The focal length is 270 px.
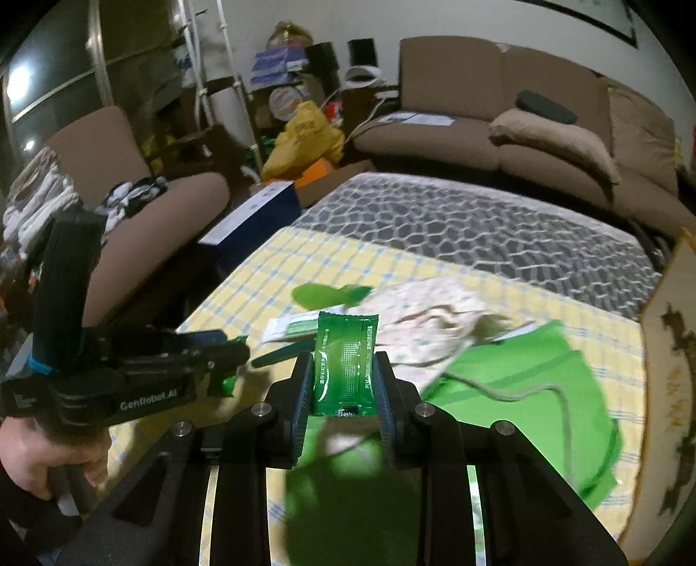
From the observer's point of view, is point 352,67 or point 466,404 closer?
point 466,404

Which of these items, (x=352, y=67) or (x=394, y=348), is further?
(x=352, y=67)

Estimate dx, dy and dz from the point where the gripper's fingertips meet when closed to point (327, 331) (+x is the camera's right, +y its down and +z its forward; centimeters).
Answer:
(-0.8, -1.5, 0.6)

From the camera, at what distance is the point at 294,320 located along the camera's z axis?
0.912 ft

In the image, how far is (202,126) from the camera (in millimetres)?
866

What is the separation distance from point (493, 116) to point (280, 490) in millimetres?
1595

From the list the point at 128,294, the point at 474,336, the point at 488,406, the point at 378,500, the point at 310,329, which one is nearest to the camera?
the point at 378,500

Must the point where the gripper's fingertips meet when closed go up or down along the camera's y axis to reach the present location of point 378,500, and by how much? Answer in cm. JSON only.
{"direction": "down", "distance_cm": 10.3}

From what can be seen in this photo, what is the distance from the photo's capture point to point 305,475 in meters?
0.158

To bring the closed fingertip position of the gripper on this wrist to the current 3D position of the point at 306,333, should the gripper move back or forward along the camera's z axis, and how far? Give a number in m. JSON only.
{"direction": "forward", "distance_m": 0.130}

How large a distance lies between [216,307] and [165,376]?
9.14 inches

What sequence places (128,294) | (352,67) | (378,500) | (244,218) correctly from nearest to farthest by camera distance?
(378,500) → (128,294) → (244,218) → (352,67)

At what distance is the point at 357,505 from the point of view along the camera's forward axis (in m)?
0.136

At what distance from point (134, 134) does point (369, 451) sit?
65.87 inches

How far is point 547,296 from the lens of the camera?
10.32 inches

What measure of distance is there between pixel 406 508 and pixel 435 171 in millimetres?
1066

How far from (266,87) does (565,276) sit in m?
1.783

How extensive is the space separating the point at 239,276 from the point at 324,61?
1.630 meters

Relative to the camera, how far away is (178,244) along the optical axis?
0.686m

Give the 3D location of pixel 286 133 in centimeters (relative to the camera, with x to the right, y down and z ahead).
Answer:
(-23.8, -68.0, 101.6)

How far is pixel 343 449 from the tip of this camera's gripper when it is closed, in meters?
0.074

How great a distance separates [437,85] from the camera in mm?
1092

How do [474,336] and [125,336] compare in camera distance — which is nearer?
[125,336]

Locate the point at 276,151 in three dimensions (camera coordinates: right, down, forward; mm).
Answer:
(-282, -597, 1035)

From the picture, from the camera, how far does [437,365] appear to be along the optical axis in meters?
0.192

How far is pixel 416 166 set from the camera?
971mm

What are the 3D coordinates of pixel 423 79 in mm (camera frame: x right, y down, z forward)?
(462, -1174, 1118)
